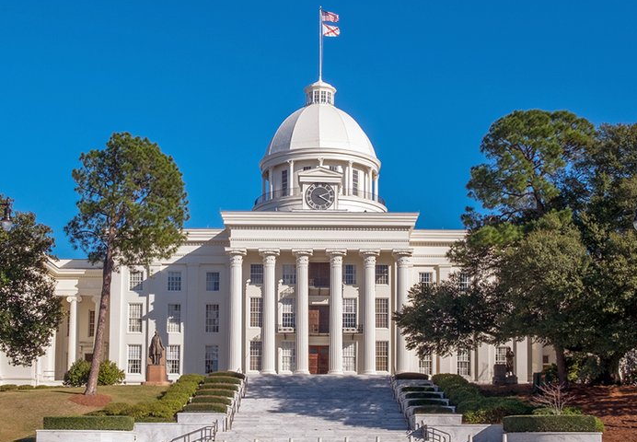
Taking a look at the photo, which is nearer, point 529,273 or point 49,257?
point 529,273

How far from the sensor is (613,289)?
43056 millimetres

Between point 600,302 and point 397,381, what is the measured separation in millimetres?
18672

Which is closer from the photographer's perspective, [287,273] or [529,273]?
[529,273]

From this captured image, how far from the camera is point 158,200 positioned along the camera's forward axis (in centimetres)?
5318

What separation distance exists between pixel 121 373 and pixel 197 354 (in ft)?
21.9

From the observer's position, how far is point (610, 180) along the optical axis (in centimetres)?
4897

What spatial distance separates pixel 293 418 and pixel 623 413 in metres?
15.2

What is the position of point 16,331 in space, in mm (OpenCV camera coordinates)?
(-16799, 6111, 57597)

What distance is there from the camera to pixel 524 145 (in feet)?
172

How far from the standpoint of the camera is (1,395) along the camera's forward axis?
51.9 metres

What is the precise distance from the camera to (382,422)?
1923 inches

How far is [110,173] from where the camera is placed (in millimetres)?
53314

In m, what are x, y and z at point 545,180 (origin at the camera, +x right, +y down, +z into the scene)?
(11.24, -1.98, 51.32)

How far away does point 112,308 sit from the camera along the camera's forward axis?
73653 millimetres

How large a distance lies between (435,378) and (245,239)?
18.5 meters

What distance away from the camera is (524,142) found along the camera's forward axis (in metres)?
52.1

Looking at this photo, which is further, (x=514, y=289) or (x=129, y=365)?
(x=129, y=365)

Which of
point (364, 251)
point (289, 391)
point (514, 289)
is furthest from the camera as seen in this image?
point (364, 251)

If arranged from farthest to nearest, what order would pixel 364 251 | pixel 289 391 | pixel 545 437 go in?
pixel 364 251
pixel 289 391
pixel 545 437

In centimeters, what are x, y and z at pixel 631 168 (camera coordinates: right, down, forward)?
(1498, -254, 4962)

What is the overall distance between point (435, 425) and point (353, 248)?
27.1 meters

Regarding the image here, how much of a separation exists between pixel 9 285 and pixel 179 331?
57.7ft
